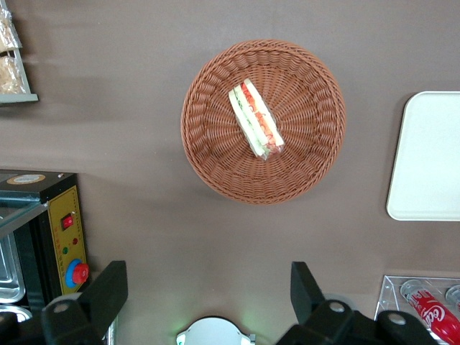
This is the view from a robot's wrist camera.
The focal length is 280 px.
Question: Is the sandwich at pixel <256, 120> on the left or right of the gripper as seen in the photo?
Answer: right

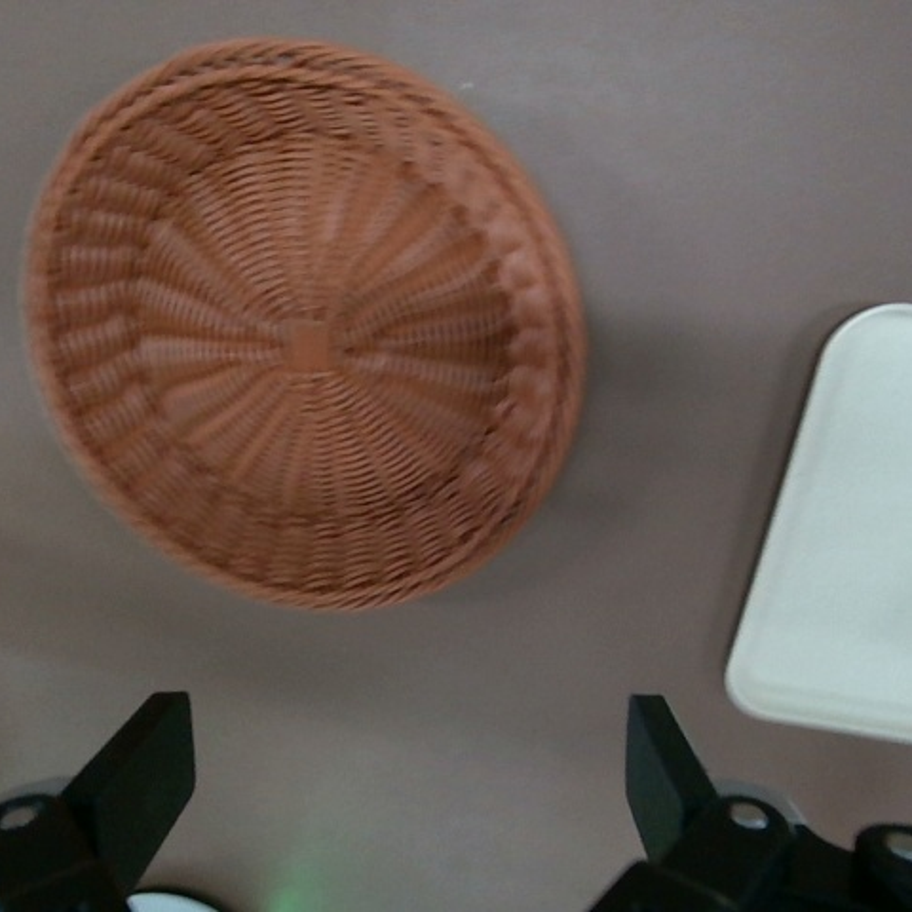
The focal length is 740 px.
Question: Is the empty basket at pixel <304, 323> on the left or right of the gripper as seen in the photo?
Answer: left

